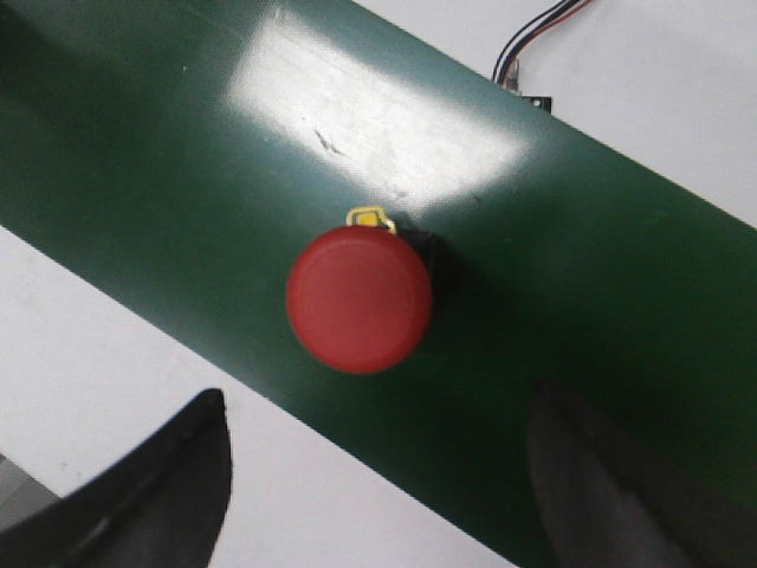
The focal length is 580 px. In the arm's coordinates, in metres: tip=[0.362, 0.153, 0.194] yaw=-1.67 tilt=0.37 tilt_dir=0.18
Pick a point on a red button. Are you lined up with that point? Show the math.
Red button: pixel (358, 289)
Going straight down, the gripper lands at: (417, 353)
Gap right in the picture ≈ -0.009 m
Gap up in the picture ≈ 0.027 m
Picture right, in the arm's axes = (cos(yaw), sin(yaw)) = (cos(-1.67), sin(-1.67)) = (-0.099, -0.995)
Picture up, in the arm's axes = (-sin(yaw), cos(yaw)) = (0.995, -0.099)
Move = gap right × picture right + gap up × picture up = -0.009 × (-0.099, -0.995) + 0.027 × (0.995, -0.099) = (0.028, 0.006) m
Target = tip + move = (0.362, 0.153) + (0.028, 0.006) = (0.390, 0.159) m
Length of the move = √(0.028² + 0.006²) = 0.029 m
Lined up (within 0.02 m)? 0.029 ≥ 0.02, so no
